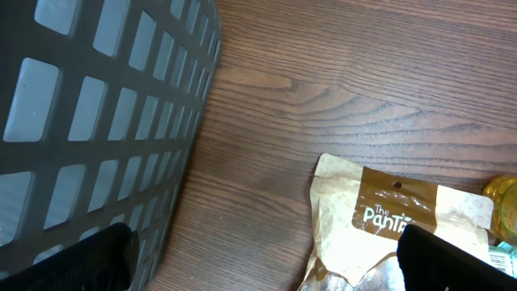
Question: in this photo, which way does the yellow liquid bottle at (499, 190) have to slide to end up at the grey basket at (108, 61): right or left?
Answer: Left

Question: The location of the yellow liquid bottle at (499, 190): how do I move the snack bag at (367, 201) there, using the camera's left/right, up/down and forward/back?
Answer: 4.5 inches right, 0.5 inches up, 0.3 inches back

Question: moving the gripper 0.9 inches forward: do the fingertips end up past the grey basket at (108, 61)? (yes/no)
Answer: No

